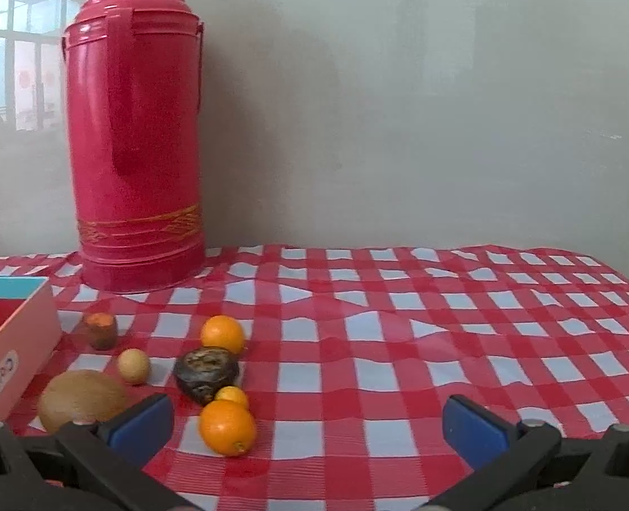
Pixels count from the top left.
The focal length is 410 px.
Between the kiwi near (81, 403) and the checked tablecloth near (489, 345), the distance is twelve inches.
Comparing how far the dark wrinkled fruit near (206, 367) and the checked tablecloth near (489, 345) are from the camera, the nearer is the dark wrinkled fruit.
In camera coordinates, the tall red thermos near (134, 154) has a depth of fourteen inches.
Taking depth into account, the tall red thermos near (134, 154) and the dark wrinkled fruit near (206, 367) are nine inches apart.
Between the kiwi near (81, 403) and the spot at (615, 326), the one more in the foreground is the kiwi near (81, 403).
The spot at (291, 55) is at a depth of nineteen inches.
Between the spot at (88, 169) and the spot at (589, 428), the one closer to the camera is the spot at (589, 428).
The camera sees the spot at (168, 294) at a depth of sixteen inches.
